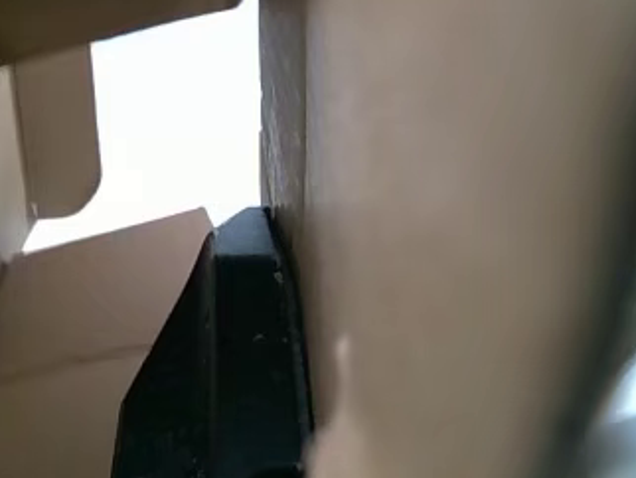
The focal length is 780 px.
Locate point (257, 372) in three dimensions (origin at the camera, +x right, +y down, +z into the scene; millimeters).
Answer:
(-6, 12, 72)

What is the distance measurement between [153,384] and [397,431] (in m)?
0.022

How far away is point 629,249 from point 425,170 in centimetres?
1.5

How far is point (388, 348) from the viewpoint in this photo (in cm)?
6.6

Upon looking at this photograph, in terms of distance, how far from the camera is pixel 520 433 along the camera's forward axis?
5.8cm

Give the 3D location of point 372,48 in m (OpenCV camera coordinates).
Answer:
(0.004, -0.016, 0.064)

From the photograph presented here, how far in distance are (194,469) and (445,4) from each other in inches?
1.67

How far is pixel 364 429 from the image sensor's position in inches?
2.72

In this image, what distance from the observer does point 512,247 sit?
55 millimetres

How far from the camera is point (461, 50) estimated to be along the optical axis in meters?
0.055

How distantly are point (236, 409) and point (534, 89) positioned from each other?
0.122ft

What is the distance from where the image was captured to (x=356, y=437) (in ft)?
0.229

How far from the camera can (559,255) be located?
55mm

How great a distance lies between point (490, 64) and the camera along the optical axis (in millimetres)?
53

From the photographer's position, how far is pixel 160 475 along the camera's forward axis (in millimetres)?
66

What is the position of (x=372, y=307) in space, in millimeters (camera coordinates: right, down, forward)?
(4, 6, 67)

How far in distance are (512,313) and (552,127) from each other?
13 mm
